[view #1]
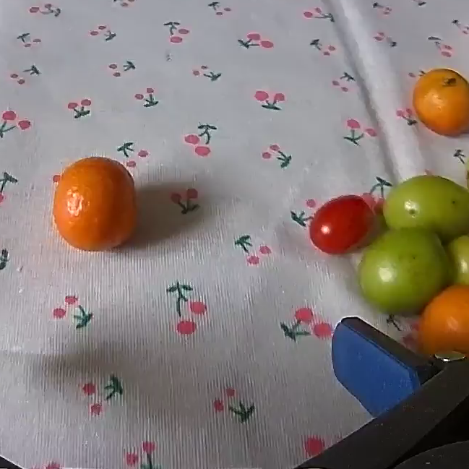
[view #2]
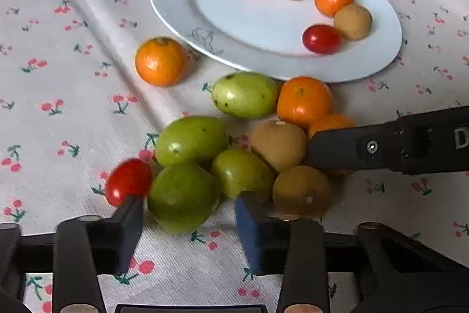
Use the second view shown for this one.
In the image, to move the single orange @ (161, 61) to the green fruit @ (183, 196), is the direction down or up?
down
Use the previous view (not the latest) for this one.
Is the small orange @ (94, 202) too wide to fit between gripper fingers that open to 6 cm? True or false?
false
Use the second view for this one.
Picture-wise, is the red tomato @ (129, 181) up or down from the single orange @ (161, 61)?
down
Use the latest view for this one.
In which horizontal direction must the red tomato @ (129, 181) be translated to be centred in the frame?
right
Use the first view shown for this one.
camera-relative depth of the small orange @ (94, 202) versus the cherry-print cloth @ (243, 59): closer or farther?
closer
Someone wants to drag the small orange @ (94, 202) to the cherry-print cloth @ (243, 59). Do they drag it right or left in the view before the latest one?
right
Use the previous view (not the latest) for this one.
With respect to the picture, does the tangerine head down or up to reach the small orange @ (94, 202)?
down
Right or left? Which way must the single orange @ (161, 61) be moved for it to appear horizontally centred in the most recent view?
right
